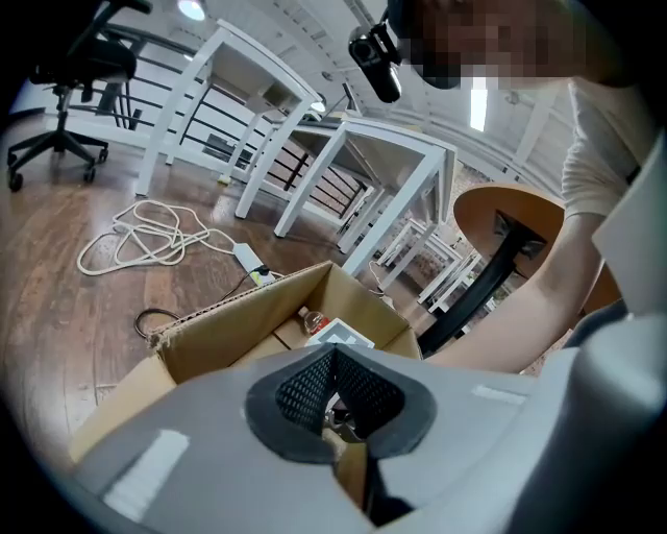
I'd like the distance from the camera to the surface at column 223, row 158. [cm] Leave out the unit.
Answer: 133.9
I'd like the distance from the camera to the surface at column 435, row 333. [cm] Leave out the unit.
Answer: 103.6
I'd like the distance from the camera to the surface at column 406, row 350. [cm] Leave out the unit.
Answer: 32.5
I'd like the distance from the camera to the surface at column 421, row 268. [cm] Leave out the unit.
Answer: 240.8
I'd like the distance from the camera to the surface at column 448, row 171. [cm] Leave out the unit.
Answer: 48.8
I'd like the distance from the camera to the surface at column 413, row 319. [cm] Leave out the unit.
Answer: 116.8
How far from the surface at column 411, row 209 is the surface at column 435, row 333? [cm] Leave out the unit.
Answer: 93.9
